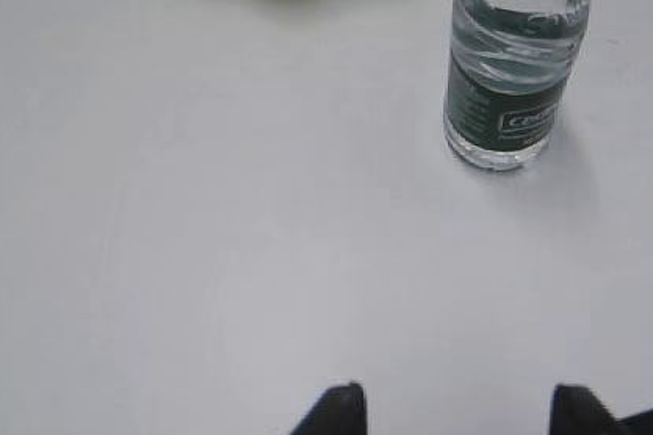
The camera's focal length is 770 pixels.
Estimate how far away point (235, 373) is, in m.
0.37
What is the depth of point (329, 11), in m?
0.45
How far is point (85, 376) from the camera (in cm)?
36.2
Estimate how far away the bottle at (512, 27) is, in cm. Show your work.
Real size ≈ 5.6 cm
Edge pixels: (451, 22), (584, 33)
Apparent size = √((584 - 451)² + (33 - 22)²) = 133 px
Distance from the camera = focal length × real size / apparent size = 770 × 5.6 / 133 = 32.4 cm
